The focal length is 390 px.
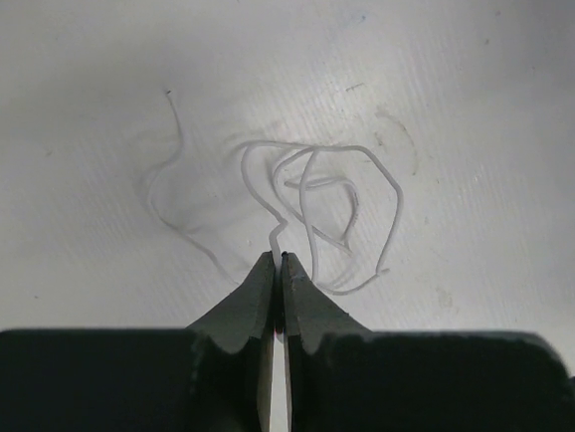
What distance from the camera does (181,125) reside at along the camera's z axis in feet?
0.691

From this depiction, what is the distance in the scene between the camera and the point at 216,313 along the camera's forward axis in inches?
3.47

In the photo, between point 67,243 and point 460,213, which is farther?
point 460,213

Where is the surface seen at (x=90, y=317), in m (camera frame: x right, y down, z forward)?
(-0.116, 0.059, 0.226)

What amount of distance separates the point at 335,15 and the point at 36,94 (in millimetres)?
162

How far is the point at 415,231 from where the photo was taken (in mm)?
248

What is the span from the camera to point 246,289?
4.09 inches

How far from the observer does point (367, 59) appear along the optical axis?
8.61 inches

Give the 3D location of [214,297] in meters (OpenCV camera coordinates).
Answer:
(-0.044, 0.049, 0.236)

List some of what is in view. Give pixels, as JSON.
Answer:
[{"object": "looped white wire", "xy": [320, 148]}]

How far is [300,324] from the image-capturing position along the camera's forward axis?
80 millimetres

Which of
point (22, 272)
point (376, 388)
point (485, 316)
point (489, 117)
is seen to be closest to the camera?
point (376, 388)

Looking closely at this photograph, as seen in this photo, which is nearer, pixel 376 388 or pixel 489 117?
pixel 376 388

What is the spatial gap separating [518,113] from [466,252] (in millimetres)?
92

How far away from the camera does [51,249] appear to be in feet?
0.702

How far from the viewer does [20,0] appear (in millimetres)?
185

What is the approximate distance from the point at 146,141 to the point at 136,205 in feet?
0.117

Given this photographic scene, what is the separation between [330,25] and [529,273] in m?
0.212
